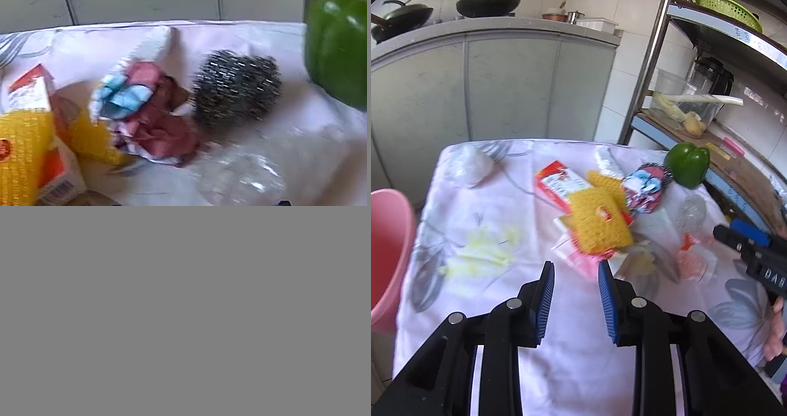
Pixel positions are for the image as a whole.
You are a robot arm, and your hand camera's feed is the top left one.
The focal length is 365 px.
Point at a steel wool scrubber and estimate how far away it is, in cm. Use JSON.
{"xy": [235, 88], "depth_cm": 23.9}
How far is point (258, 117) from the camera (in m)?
0.26
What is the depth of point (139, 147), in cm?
22.6
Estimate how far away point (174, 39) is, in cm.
33.2
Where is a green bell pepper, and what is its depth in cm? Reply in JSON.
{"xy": [358, 46], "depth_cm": 22.0}
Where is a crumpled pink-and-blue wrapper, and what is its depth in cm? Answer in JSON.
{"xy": [145, 114], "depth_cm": 20.5}
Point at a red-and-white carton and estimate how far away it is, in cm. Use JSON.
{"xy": [61, 185], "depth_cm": 20.7}
